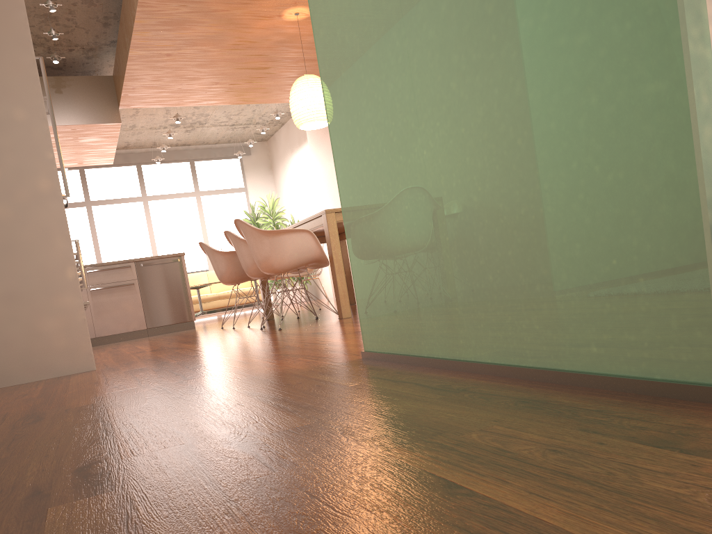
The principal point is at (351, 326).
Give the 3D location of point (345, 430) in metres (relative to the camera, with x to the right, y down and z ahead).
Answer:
(-0.01, 0.20, 1.17)

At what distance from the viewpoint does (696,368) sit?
0.99 m

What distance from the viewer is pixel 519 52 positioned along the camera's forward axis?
1.21 metres

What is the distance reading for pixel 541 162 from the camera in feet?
3.98

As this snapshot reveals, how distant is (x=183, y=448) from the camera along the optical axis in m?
1.23

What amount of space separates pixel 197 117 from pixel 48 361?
313 inches

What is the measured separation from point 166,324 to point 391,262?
5692 mm

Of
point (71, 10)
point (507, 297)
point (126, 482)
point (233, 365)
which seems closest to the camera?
point (126, 482)

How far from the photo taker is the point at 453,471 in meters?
0.84

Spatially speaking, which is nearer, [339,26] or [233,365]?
[339,26]

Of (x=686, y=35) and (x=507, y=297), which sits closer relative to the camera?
(x=686, y=35)

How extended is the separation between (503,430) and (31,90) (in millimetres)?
3471

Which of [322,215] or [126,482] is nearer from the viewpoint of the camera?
[126,482]

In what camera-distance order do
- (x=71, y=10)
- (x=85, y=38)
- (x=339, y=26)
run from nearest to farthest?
1. (x=339, y=26)
2. (x=71, y=10)
3. (x=85, y=38)

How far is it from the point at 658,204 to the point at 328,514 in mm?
718

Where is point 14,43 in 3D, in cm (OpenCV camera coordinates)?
(-185, -156, 337)

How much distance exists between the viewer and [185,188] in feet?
39.9

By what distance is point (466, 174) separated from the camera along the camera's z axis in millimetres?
1440

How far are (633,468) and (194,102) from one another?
7.97 meters

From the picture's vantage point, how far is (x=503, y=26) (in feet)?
4.08

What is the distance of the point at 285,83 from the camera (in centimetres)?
760

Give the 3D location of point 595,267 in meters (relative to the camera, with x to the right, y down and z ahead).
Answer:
(0.45, -0.11, 1.14)

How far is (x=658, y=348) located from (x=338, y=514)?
641mm
